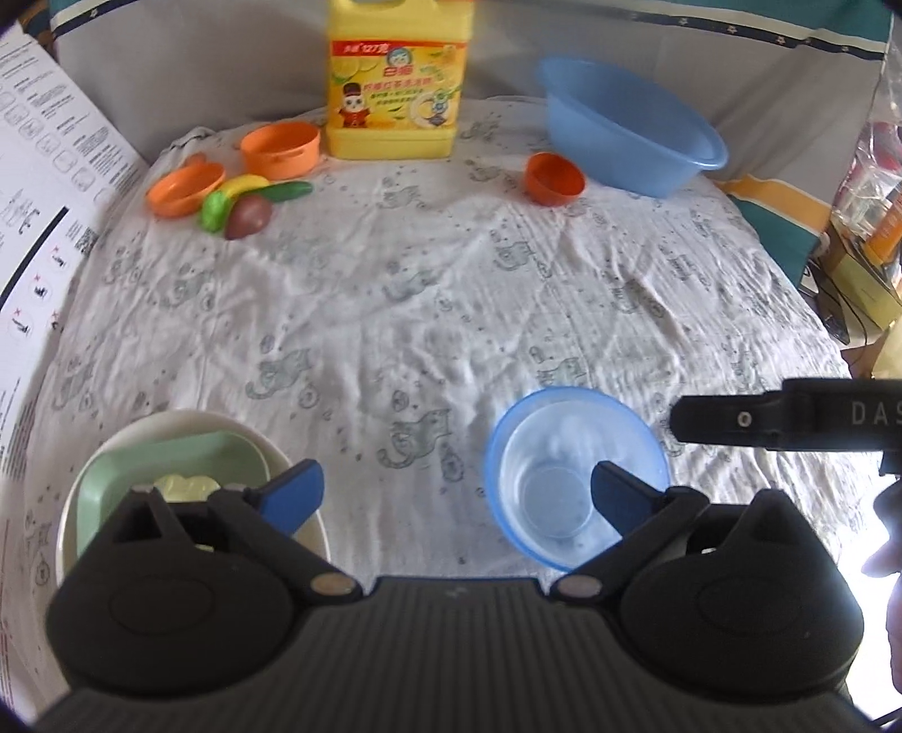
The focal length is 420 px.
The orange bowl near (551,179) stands 0.039 m high.
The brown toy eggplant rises 0.025 m from the tabletop.
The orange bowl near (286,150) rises 0.039 m from the tabletop.
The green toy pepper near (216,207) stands 0.031 m high.
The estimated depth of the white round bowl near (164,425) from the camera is 0.211 m.
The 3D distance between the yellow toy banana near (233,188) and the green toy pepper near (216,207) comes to 0.038 m.
